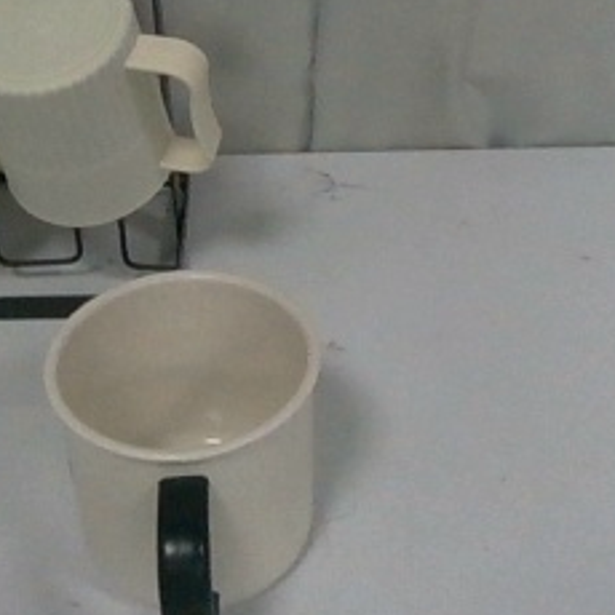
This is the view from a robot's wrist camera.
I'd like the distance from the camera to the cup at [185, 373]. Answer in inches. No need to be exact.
17in.
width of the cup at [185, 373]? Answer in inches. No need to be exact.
3in.
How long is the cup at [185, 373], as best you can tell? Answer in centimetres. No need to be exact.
12cm.
